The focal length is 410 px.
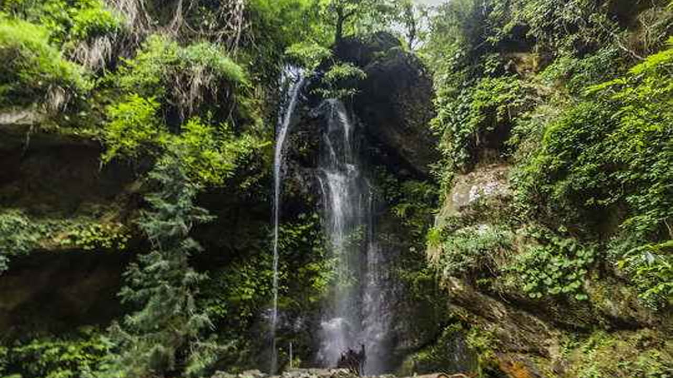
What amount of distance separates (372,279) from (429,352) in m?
1.96

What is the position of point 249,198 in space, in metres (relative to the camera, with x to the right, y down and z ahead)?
(-1.81, 0.19, 8.52)

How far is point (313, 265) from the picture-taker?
29.4 feet

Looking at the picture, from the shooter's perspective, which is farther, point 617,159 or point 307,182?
point 307,182

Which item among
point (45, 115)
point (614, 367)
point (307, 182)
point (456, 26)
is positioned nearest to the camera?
point (614, 367)

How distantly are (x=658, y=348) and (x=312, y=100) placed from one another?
9.07 m

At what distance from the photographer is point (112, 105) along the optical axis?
6941 mm

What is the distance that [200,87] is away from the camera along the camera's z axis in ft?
25.5

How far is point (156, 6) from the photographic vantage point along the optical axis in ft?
28.1

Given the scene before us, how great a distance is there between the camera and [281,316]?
818cm

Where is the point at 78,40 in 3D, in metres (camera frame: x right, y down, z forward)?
(-4.38, -2.52, 6.96)

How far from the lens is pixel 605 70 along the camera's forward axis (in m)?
5.48

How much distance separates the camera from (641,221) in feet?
13.8

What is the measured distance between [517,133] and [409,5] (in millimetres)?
6875

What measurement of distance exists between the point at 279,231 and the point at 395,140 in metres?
3.83

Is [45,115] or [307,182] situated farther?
[307,182]

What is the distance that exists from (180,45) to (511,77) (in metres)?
6.35

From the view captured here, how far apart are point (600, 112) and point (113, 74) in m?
7.64

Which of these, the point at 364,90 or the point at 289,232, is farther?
the point at 364,90

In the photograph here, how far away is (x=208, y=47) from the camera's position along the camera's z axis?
797 centimetres

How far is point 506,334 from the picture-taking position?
5.29 meters

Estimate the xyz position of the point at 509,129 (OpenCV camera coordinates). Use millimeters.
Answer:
(2870, -983, 6809)

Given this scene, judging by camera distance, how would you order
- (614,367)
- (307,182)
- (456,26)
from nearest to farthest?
(614,367), (456,26), (307,182)
